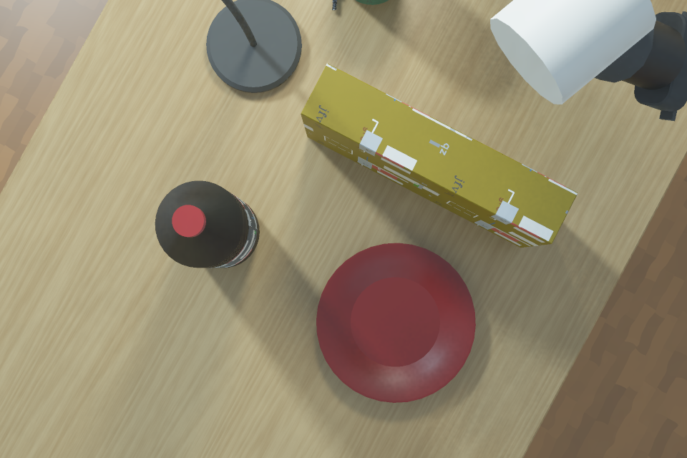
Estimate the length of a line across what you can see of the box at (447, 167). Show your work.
True size ~ 28.9 cm
Edge pixels: (310, 96), (560, 226)
Apparent size = sqrt((560 - 310)**2 + (226 - 96)**2) = 282 px
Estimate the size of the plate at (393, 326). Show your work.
True size ~ 18.8 cm
Edge pixels: (360, 394), (431, 251)
Apparent size = sqrt((431 - 360)**2 + (394 - 251)**2) = 160 px
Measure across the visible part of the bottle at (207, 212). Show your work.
True size ~ 8.6 cm
Edge pixels: (207, 182), (207, 268)
Apparent size = 268 - 182 = 86 px
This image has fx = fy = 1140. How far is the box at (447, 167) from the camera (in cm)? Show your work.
Depth = focal length * true size / apparent size = 1140 * 28.9 / 282 = 116.8 cm
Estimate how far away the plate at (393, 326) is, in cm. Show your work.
Depth = focal length * true size / apparent size = 1140 * 18.8 / 160 = 133.9 cm
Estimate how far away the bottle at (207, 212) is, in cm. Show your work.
Depth = focal length * true size / apparent size = 1140 * 8.6 / 86 = 114.0 cm
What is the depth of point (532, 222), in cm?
117.1
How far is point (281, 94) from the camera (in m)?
1.39
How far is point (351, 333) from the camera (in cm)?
137.3
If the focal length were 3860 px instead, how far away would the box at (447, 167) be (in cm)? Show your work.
Depth = focal length * true size / apparent size = 3860 * 28.9 / 282 = 395.6 cm
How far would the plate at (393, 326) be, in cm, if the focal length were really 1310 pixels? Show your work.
Depth = focal length * true size / apparent size = 1310 * 18.8 / 160 = 153.9 cm
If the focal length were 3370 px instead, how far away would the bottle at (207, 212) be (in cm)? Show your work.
Depth = focal length * true size / apparent size = 3370 * 8.6 / 86 = 337.0 cm
